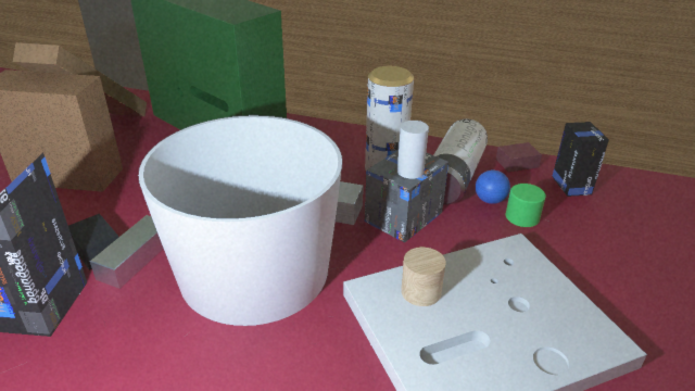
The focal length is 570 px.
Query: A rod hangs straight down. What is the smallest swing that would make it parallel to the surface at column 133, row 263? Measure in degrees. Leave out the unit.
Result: 1
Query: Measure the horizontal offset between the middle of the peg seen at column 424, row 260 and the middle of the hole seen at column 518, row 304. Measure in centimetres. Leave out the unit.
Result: 9
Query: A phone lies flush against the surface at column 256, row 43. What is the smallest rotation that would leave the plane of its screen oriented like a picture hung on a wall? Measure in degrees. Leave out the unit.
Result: 0
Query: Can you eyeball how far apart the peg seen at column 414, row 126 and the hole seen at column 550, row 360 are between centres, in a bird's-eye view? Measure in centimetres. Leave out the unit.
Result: 23
